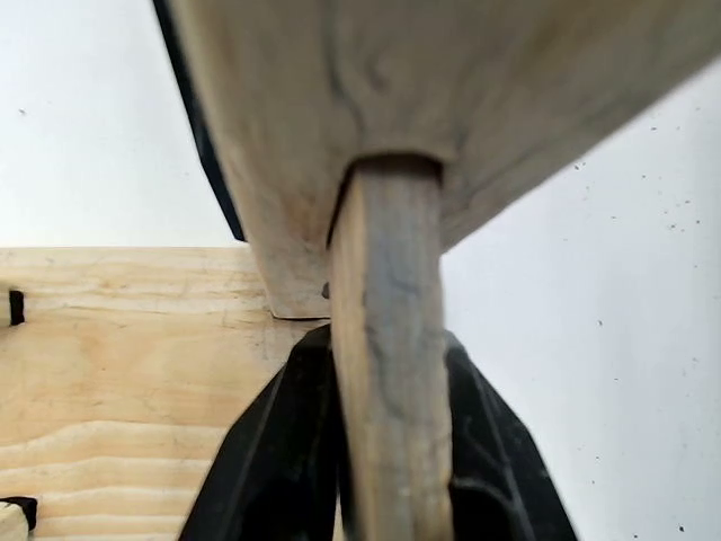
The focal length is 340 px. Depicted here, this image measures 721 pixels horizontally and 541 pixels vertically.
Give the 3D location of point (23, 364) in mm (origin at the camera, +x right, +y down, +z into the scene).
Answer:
(-143, 28, 139)

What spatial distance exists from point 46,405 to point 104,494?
4.4cm

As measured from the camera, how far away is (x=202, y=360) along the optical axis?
14.3 centimetres

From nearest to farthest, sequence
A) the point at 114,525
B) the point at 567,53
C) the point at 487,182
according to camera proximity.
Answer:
the point at 567,53 → the point at 487,182 → the point at 114,525

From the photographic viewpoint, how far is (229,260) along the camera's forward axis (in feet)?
0.489

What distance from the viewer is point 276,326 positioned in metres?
0.136

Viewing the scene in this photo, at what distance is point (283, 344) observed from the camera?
0.436 ft

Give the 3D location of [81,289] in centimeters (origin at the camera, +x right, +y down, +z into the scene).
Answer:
(-12.2, -0.3, 14.4)

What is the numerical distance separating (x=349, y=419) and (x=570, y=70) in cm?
6.0

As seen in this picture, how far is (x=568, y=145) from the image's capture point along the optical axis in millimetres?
51

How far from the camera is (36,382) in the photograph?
139 mm

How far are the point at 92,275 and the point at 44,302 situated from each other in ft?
0.071

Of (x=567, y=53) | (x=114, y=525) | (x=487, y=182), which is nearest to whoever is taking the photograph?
(x=567, y=53)

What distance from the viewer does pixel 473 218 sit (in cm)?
6.5

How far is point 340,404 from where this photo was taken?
65mm

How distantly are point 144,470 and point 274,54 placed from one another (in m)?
0.156

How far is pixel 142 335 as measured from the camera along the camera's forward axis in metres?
0.144

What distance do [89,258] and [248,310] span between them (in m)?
0.073

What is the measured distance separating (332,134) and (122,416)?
151mm

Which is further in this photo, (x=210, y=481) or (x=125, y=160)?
(x=125, y=160)

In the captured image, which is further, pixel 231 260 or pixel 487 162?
pixel 231 260

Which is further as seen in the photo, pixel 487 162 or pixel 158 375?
pixel 158 375

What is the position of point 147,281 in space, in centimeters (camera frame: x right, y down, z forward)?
(-9.6, -0.6, 14.6)
